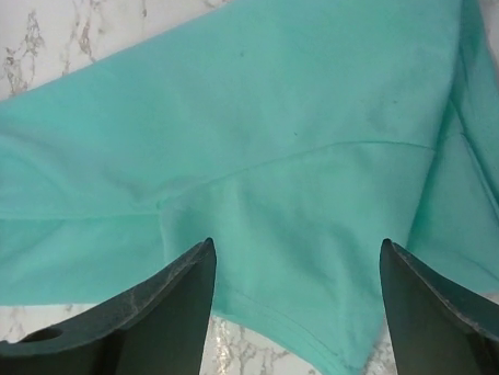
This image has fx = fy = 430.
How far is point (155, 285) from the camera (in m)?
0.10
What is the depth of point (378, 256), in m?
0.24
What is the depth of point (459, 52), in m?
0.22
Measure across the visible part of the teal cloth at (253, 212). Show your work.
Physical size: about 25.8 cm
Endpoints: (174, 29), (323, 373)
Apparent size = sqrt((323 - 174)^2 + (373 - 29)^2) = 375 px
